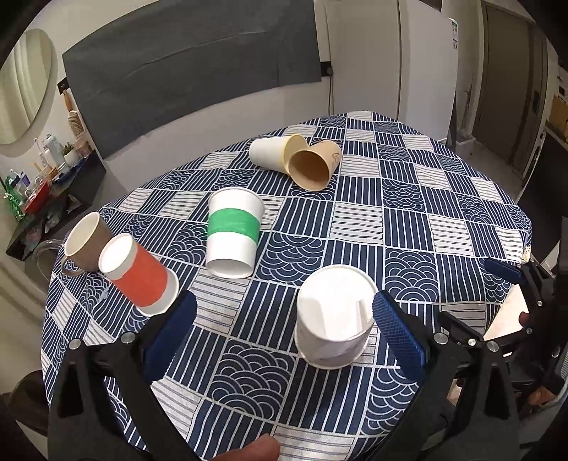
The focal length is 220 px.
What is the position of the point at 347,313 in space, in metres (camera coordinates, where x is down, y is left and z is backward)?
(0.049, -0.038, -0.122)

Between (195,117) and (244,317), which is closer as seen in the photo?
(244,317)

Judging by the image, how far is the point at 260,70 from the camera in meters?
0.793

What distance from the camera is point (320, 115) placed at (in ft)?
3.578

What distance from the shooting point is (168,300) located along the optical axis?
23.0 centimetres

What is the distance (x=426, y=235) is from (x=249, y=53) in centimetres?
97.1

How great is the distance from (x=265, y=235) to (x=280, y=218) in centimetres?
3.5

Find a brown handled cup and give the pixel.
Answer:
[87, 241]

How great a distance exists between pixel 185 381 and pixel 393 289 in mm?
246

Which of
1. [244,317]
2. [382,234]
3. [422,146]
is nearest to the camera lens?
[244,317]

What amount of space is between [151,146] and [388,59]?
1084 mm

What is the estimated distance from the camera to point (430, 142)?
1.383 feet

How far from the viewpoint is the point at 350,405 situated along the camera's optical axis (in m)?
0.143

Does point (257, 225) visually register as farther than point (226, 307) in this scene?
Yes

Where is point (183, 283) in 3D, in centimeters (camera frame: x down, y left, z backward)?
(6.7, 12.8, -25.5)

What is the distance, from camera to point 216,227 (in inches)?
9.05

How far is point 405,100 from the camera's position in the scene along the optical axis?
645mm

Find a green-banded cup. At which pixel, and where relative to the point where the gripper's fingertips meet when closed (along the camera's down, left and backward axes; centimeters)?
[233, 234], offset (-3.1, 5.2, -9.3)

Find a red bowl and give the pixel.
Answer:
[36, 199]

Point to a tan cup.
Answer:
(314, 168)

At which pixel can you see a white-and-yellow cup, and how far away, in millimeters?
(273, 153), 340 millimeters

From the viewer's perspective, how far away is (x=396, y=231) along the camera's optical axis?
0.269 meters

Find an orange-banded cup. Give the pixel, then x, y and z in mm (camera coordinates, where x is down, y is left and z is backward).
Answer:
(140, 275), at (46, 150, -192)
